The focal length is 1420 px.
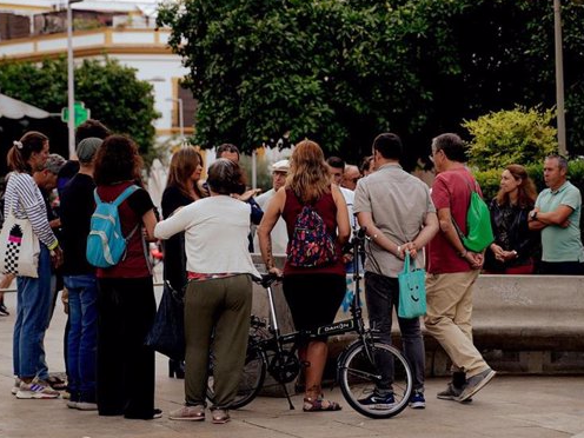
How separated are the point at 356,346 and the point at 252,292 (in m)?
0.86

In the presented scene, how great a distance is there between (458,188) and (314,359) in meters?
1.66

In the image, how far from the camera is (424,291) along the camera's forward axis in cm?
984

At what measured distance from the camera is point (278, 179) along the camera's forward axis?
12187 mm

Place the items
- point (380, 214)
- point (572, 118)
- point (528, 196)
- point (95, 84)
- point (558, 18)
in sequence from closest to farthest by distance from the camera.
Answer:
point (380, 214)
point (528, 196)
point (558, 18)
point (572, 118)
point (95, 84)

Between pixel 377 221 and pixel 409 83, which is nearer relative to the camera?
pixel 377 221

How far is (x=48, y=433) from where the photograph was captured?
910 cm

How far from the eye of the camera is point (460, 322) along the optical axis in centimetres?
1045

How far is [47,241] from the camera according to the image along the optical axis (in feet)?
34.6

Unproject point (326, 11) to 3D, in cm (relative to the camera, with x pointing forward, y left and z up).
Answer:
(3537, -86, 516)

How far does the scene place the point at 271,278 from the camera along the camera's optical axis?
392 inches

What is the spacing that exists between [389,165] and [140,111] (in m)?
56.8

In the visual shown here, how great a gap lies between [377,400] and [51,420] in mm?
2227

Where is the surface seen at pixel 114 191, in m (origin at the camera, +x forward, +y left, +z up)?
(9.75, 1.22, 0.19)

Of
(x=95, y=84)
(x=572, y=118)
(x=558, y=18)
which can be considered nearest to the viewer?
(x=558, y=18)

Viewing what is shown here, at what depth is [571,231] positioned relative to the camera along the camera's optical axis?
41.7 feet

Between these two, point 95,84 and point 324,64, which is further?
point 95,84

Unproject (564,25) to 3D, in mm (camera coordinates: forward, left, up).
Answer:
(31941, -6094, 4331)

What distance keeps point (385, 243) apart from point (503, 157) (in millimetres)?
6756

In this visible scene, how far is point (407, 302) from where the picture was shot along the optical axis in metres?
9.77

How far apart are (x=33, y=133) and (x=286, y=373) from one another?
2.69 m

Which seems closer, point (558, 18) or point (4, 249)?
point (4, 249)

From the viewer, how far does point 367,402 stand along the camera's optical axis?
382 inches
